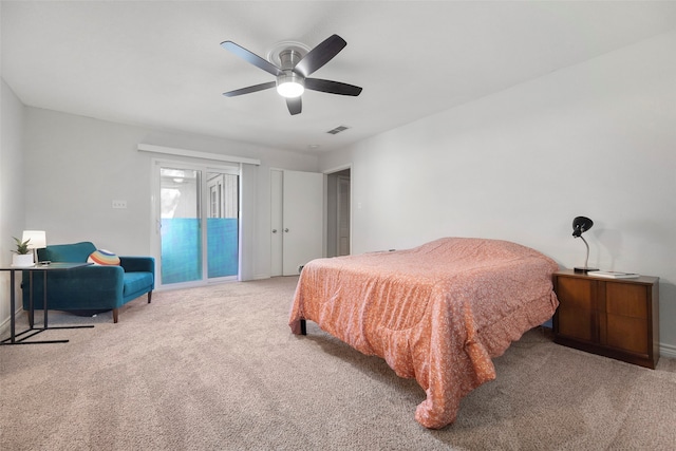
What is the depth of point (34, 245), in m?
2.550
